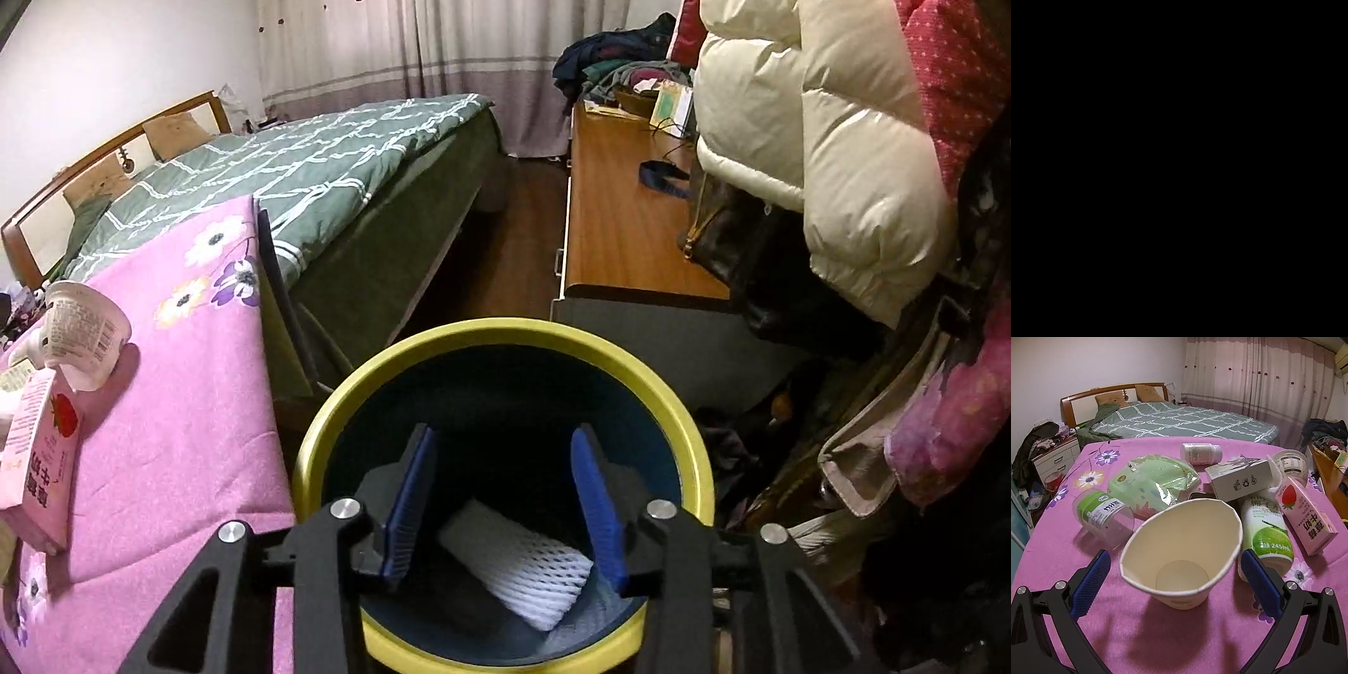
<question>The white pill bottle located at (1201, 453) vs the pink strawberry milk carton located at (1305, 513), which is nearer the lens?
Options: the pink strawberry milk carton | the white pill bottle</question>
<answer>the pink strawberry milk carton</answer>
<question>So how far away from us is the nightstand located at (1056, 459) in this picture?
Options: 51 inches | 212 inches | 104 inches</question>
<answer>51 inches</answer>
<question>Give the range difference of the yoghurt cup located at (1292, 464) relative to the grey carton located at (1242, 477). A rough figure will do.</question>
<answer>2 inches.</answer>
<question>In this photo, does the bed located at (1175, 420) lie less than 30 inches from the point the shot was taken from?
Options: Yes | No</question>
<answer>No</answer>
